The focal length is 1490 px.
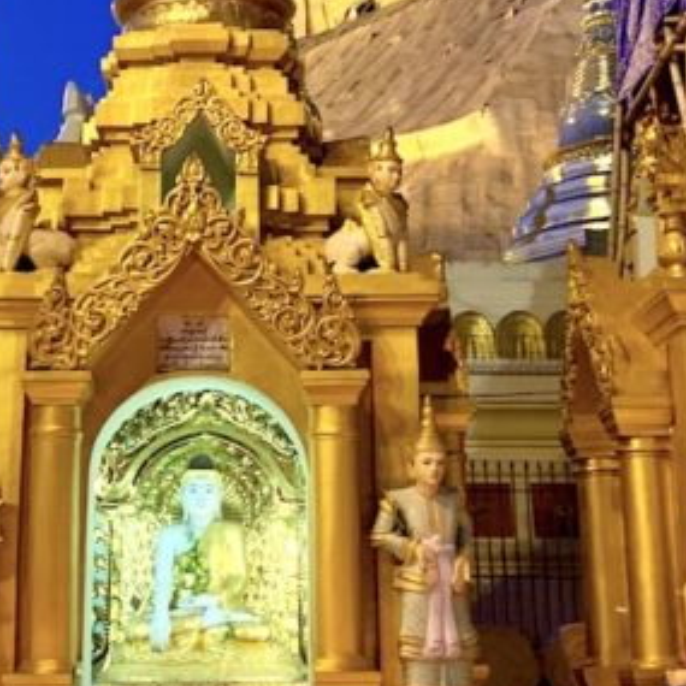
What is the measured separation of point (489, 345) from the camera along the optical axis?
15629 mm

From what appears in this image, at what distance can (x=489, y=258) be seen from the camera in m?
23.3

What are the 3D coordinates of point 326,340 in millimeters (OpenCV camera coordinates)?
(-114, -16, 9904)

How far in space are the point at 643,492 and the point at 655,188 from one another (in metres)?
2.33

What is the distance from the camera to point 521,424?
48.8 feet

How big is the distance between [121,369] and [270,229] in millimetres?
1961

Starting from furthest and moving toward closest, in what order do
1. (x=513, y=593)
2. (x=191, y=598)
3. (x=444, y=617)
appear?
(x=513, y=593)
(x=191, y=598)
(x=444, y=617)

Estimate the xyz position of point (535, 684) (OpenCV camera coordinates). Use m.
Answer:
(1.53, 2.72, 11.97)

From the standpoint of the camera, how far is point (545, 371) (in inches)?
599

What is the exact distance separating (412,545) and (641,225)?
3.81 meters

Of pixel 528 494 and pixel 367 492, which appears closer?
pixel 367 492

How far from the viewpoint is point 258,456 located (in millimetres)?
11511

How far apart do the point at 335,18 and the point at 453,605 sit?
93.3ft

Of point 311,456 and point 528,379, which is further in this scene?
point 528,379

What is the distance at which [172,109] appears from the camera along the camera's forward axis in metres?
11.5

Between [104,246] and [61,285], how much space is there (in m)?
1.29

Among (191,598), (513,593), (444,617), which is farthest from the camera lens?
(513,593)

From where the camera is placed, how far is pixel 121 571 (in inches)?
449

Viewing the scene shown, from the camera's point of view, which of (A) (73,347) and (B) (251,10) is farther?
(B) (251,10)

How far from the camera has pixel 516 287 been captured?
53.5 feet

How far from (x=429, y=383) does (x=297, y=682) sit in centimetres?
239

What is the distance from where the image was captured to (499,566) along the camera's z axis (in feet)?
46.0

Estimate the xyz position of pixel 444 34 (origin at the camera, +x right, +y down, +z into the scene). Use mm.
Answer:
(2104, -6434, 31076)
